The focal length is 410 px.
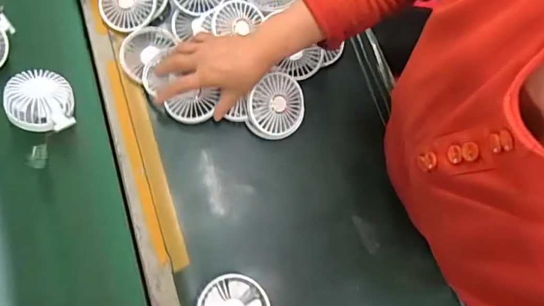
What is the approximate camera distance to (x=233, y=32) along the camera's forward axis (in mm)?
596

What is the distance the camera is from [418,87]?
339 millimetres

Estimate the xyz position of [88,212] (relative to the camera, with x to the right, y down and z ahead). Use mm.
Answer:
(-340, 112, 728)

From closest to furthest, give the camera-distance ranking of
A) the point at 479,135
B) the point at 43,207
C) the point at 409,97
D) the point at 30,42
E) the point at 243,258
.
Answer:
1. the point at 479,135
2. the point at 409,97
3. the point at 243,258
4. the point at 43,207
5. the point at 30,42

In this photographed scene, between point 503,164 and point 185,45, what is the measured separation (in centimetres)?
41.1

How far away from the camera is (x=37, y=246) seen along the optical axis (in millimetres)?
663

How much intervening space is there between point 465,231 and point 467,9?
15.1 cm

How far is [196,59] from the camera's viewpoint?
528mm

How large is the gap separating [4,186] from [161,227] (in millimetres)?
328

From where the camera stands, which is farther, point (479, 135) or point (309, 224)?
point (309, 224)

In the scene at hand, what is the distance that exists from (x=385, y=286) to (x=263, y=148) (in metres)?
0.25

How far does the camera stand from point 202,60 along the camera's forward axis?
1.722 feet

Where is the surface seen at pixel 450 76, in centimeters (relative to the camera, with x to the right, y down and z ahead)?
(12.5, -5.4, 30.4)

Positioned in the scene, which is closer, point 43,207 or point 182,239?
point 182,239

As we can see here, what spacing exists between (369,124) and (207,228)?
0.29 metres

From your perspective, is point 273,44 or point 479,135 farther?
point 273,44

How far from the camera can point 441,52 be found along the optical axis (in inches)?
12.34

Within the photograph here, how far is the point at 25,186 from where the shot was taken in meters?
0.67

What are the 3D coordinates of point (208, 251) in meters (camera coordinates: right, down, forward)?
(-0.088, 0.134, 0.555)

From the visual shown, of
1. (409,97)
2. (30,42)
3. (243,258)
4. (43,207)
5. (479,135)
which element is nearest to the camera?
(479,135)

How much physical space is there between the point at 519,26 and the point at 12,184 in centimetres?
72.5

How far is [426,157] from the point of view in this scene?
326 mm

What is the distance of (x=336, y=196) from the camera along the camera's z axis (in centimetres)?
59.6
